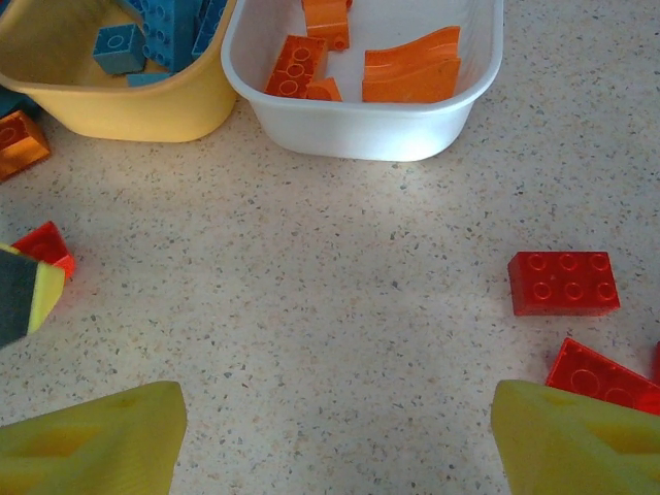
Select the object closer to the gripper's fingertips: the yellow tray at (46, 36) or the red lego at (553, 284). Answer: the red lego
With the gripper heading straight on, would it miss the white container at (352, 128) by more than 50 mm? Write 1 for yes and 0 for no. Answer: 0
